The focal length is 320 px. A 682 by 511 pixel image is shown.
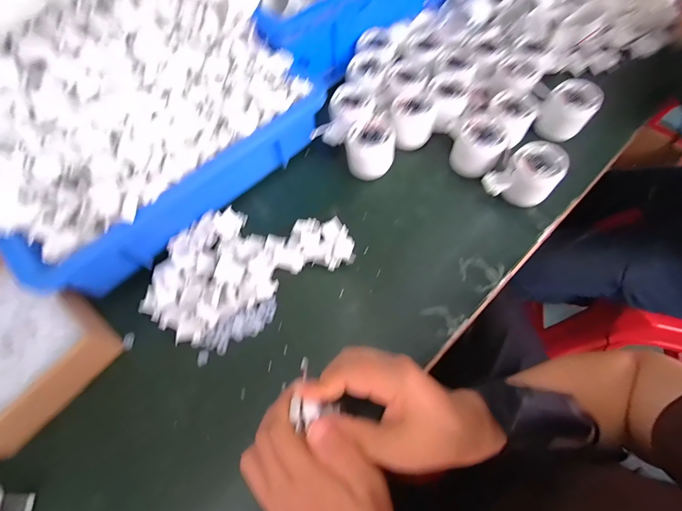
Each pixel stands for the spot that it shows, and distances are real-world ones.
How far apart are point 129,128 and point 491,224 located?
1.409 feet

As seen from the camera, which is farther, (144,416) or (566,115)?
(566,115)

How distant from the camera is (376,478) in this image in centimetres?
22.6

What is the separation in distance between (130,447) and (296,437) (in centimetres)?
20.8

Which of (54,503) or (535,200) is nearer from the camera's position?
(54,503)

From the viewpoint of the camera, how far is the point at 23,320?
0.333 meters

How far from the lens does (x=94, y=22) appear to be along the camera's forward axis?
0.352m

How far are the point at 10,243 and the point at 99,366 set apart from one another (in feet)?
0.478

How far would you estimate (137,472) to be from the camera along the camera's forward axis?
0.314 m

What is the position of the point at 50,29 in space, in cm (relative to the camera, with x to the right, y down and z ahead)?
(-29.4, -22.8, 32.6)

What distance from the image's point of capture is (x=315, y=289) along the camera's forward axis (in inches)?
14.72

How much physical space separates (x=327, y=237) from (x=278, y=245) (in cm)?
6.0

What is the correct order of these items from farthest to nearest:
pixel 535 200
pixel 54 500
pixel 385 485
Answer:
pixel 535 200 → pixel 54 500 → pixel 385 485

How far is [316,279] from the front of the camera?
37.7 cm

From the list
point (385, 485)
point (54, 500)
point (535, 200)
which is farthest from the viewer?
point (535, 200)

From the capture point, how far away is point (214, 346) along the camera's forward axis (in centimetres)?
34.5

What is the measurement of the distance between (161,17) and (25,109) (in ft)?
0.589

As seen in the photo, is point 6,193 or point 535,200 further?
point 535,200

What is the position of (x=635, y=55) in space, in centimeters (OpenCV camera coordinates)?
(49.1, -33.3, 53.7)

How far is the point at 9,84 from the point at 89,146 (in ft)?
0.306

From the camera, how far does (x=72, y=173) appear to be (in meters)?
0.323

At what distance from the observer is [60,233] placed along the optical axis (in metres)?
0.329

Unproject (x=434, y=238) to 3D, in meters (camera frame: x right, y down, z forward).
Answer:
(0.114, -0.020, 0.393)
